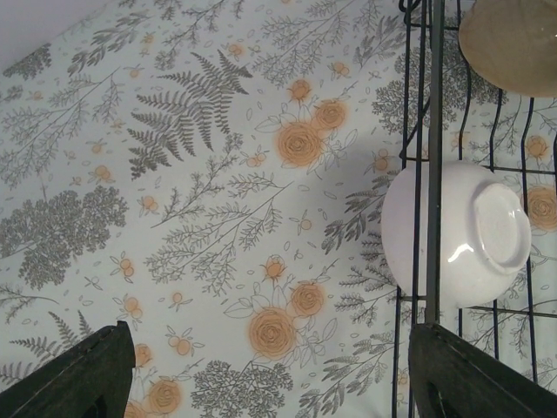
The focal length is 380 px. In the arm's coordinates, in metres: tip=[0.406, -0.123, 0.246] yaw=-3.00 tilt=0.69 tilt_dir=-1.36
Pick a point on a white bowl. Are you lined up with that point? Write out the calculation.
White bowl: pixel (486, 232)
Going straight down, the gripper lands at: (288, 317)
Offset right in the picture: about 0.129 m
Offset up in the picture: about 0.052 m
Picture right, in the arm's axes = (cos(yaw), sin(yaw)) = (cos(-3.00), sin(-3.00)) = (-0.990, -0.141)
Picture up, in the arm's axes = (-sin(yaw), cos(yaw)) = (0.141, -0.990)
Move = offset right * picture right + offset up * picture up = 0.129 * (-0.990, -0.141) + 0.052 * (0.141, -0.990) = (-0.120, -0.070) m
New position = tip + move = (0.406, -0.123) + (-0.120, -0.070) = (0.286, -0.193) m
Length of the move = sqrt((-0.120)^2 + (-0.070)^2) = 0.139 m
Lined up (within 0.02 m)? 0.139 >= 0.02, so no
